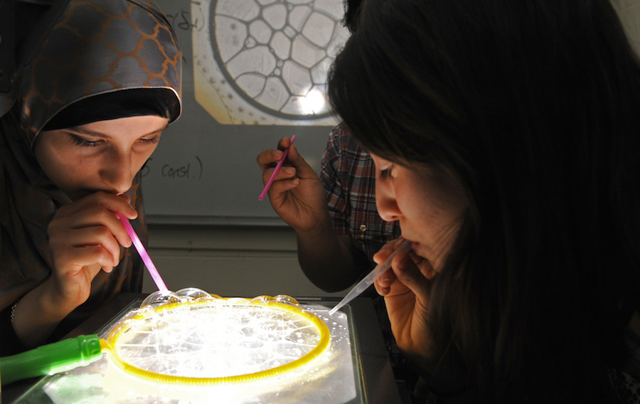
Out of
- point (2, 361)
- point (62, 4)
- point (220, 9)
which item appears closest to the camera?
point (2, 361)

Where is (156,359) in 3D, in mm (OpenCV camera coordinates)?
(-201, 193, 565)

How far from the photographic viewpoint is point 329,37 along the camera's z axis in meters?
1.60

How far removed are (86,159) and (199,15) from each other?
1013mm

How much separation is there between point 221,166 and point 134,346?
1.15 m

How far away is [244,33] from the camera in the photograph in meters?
1.58

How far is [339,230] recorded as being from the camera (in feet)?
4.10

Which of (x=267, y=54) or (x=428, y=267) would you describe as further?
(x=267, y=54)

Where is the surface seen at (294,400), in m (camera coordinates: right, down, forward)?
(-0.03, 0.21, 0.48)

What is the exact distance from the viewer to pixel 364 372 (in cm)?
56

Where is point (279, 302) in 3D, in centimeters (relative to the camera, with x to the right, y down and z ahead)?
(-7, 16, 75)

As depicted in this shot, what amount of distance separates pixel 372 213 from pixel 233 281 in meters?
0.81

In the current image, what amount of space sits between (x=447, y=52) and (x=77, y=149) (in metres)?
0.59

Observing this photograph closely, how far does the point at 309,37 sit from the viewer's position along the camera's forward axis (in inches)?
63.0

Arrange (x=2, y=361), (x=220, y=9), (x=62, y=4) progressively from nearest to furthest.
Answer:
(x=2, y=361) < (x=62, y=4) < (x=220, y=9)

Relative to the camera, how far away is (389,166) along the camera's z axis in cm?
64

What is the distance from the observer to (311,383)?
1.69 ft

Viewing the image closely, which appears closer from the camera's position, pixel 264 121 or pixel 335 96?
pixel 335 96

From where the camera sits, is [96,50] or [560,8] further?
[96,50]

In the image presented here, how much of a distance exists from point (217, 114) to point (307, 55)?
0.38 meters

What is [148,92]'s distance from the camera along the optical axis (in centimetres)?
78

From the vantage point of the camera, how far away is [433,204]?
0.61 m

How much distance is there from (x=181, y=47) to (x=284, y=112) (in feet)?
1.39
